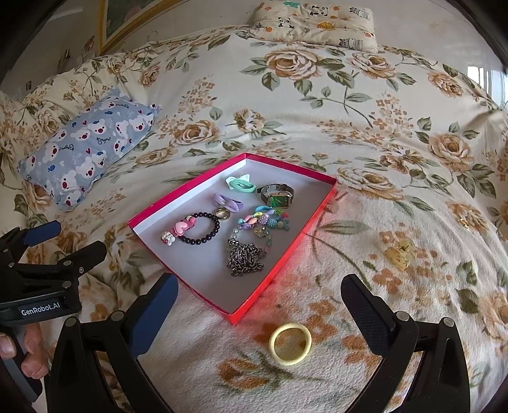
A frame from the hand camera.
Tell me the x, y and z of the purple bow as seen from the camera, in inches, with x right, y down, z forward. -1.8, -0.9, 11.9
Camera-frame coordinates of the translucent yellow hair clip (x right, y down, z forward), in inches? 7.1, 1.8, 7.8
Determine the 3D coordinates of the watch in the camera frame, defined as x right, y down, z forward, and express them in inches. 1.2, -1.2, 11.7
